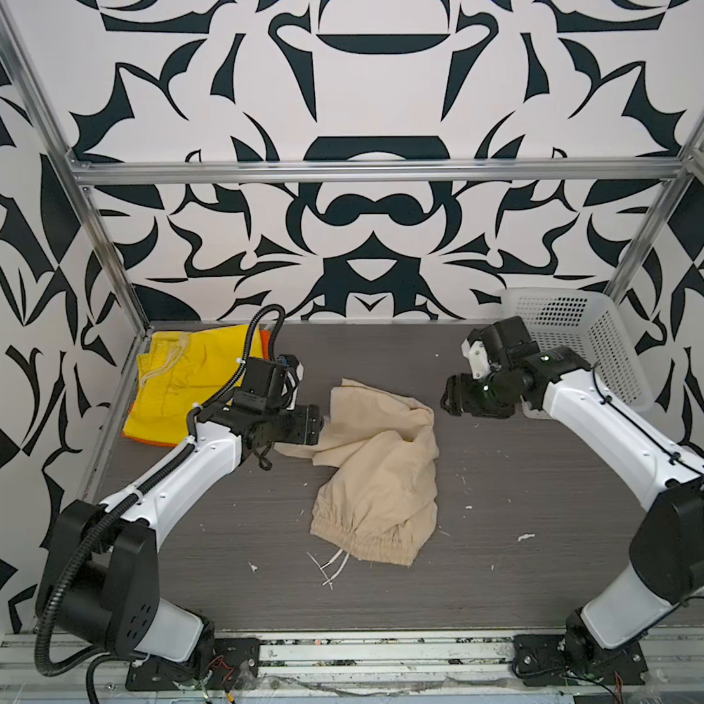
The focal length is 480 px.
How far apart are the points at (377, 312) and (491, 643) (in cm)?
78.9
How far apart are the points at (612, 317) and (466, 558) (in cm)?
67.5
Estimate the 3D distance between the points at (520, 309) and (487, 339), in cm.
53.9
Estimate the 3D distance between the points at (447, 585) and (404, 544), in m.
0.104
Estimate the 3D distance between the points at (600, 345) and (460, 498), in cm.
53.3
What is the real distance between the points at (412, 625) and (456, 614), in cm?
7.7
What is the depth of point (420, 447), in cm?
88.0
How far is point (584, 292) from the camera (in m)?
1.186
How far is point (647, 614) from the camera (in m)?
0.552
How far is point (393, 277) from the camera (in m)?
1.181
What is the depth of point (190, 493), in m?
0.530
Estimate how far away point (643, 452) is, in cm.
50.0
